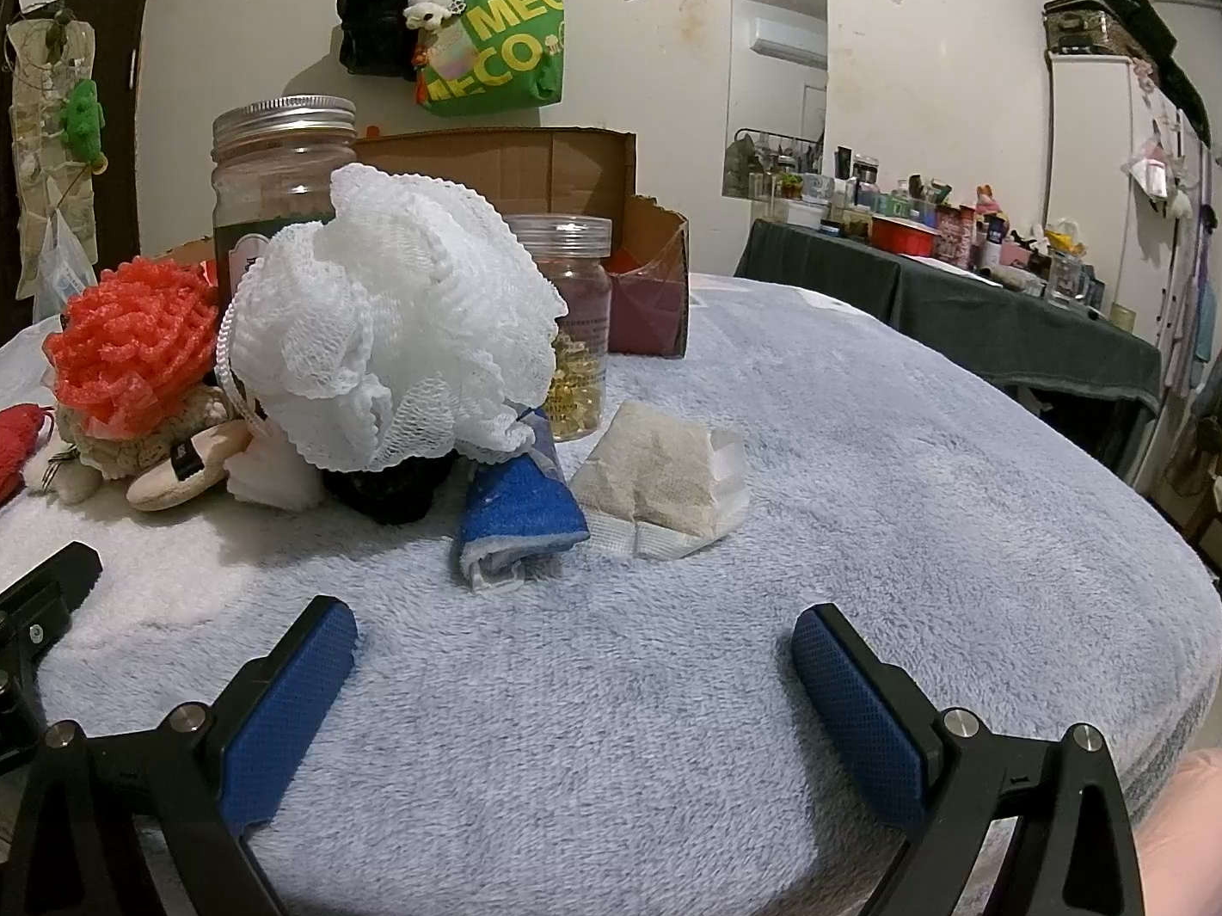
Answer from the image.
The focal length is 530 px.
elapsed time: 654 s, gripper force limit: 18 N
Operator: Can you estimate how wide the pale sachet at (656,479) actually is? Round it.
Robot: 2 inches
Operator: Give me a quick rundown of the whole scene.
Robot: A black gripper with blue pads is open over a surface covered in a fluffy blue-grey blanket. Past it are white and red mesh puffs, clear jars, a rolled blue cloth, a beige pouch and a cardboard box. Behind that is a cluttered room with a table under a dark green cloth and a white cabinet.
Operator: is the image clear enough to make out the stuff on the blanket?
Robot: Yes, it's indoor-lit and the items on the blanket are reasonably sharp.
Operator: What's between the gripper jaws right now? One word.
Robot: Nothing
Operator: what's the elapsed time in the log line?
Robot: The elapsed time is 654 s.
